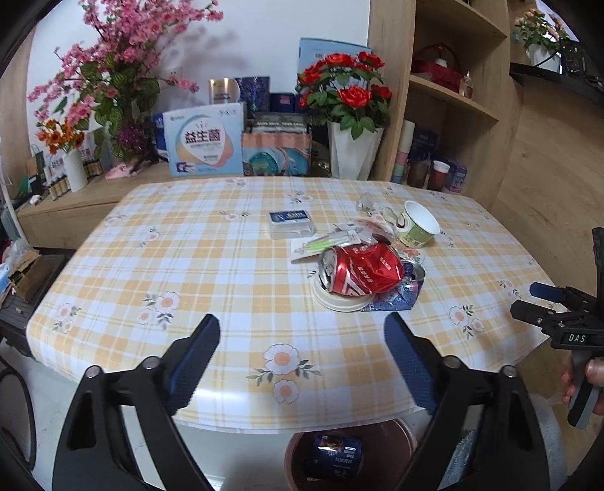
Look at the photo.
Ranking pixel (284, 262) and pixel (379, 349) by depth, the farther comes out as pixel (284, 262).
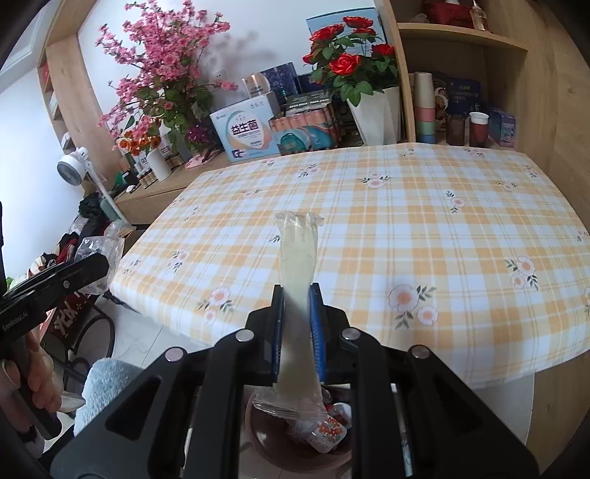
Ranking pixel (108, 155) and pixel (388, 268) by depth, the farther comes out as pixel (108, 155).
